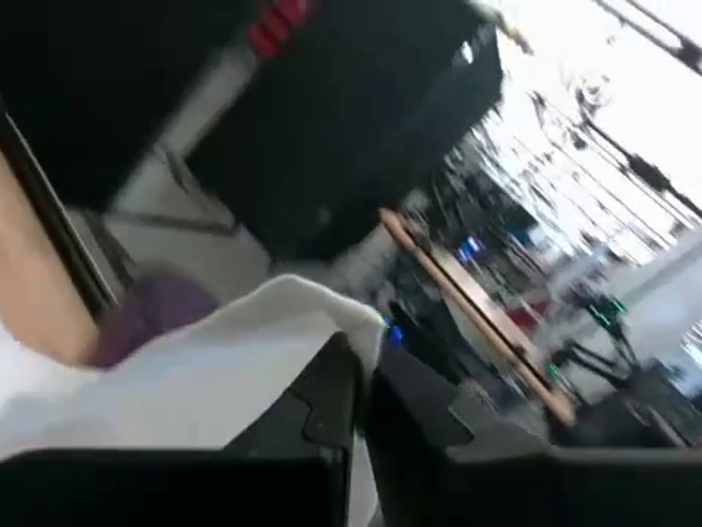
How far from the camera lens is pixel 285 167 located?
9.109 feet

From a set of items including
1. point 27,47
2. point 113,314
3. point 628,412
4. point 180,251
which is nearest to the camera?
point 113,314

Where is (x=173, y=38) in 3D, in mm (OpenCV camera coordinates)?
(-591, -745, 1520)

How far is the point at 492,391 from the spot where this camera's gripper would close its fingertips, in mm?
2493

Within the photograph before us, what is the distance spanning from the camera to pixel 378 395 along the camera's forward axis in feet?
0.277

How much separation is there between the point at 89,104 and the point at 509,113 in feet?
8.112

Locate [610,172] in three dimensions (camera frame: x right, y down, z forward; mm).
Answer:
(1478, -524, 2849)

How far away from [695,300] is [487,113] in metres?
1.591

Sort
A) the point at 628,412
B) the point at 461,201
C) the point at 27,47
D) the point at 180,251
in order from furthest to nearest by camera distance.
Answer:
the point at 461,201 > the point at 628,412 > the point at 180,251 > the point at 27,47

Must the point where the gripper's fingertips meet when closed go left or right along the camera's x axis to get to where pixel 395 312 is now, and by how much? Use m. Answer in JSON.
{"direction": "right", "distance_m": 0.229}

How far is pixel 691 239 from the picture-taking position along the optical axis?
264.4 centimetres

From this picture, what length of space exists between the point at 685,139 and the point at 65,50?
302.7 centimetres

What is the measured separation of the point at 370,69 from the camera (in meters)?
2.546

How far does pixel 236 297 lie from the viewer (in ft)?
7.685

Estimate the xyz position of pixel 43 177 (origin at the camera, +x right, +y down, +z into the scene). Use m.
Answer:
(-0.373, -0.104, 0.539)

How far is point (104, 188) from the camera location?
5.936ft

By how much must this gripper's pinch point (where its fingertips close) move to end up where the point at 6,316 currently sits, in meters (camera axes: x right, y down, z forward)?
(-0.304, 0.028, 0.279)

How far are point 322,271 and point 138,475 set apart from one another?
11.095ft

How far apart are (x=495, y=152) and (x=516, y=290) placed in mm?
880

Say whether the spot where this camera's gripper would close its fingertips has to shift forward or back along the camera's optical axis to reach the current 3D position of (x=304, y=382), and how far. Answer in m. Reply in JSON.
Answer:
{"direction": "back", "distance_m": 0.034}

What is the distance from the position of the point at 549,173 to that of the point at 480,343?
1.208 m

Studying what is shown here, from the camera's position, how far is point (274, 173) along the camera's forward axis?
280.2 cm

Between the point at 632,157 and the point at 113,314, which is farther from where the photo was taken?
the point at 632,157

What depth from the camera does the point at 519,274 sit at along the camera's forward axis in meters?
2.962

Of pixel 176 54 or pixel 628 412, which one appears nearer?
pixel 176 54

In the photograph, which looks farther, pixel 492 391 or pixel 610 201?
pixel 610 201

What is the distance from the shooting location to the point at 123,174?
5.977 feet
